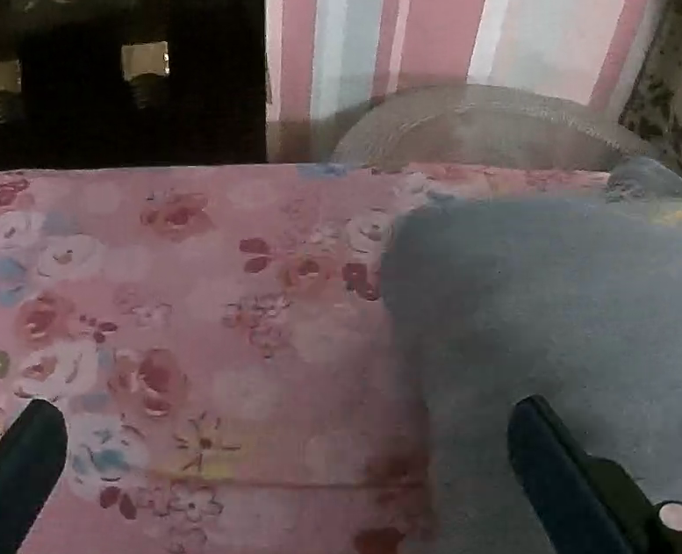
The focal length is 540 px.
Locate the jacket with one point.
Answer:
[678,359]

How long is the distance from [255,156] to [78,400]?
0.32 m

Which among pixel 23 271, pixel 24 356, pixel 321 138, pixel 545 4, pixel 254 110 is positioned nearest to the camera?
pixel 24 356

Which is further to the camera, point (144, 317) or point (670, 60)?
point (670, 60)

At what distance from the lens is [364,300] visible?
0.817ft

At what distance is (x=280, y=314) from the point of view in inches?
9.41

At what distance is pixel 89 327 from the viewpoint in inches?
8.74

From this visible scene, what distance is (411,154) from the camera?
0.68 metres

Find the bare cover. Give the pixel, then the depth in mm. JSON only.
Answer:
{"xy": [108, 324], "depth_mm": 225}

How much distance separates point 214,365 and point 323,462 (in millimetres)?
61

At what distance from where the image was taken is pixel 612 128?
76.1cm

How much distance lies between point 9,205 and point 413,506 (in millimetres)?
259

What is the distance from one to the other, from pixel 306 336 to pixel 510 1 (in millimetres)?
672

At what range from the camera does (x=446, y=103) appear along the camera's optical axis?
755 millimetres

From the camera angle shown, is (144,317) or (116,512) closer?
(116,512)

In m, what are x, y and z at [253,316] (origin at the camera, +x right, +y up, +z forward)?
(-0.038, -0.017, 0.237)

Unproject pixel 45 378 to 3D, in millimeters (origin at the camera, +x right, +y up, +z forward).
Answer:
(-124, -45, 203)

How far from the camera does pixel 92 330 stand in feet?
0.73

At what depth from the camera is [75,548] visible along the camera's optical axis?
0.16 meters
